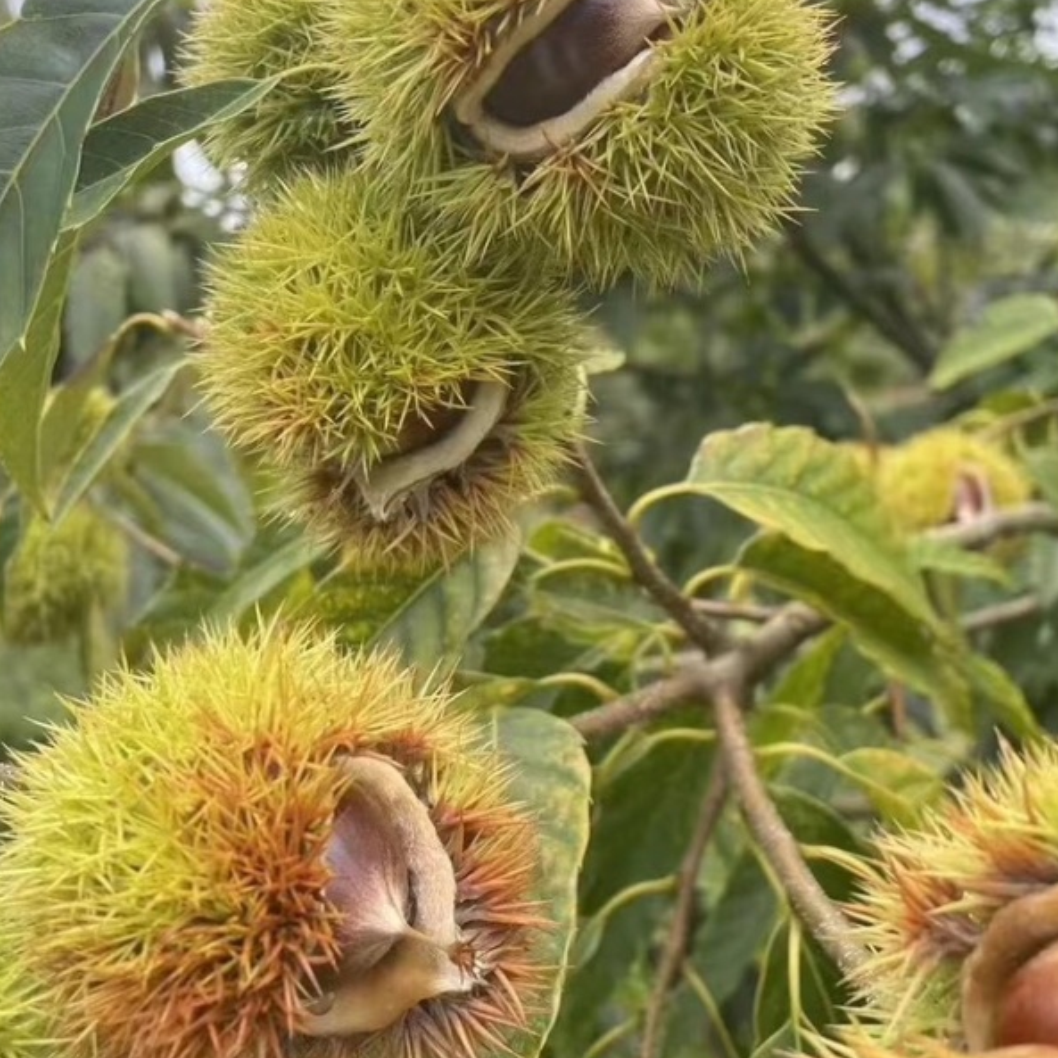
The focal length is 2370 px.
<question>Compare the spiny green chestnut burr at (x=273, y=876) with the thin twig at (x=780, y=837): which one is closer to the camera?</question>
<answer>The spiny green chestnut burr</answer>
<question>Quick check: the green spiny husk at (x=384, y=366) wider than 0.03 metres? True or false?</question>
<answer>True</answer>
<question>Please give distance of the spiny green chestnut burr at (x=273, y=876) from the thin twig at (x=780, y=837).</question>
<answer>Approximately 0.116 metres</answer>
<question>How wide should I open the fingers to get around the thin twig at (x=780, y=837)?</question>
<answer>Approximately 0.005 metres</answer>
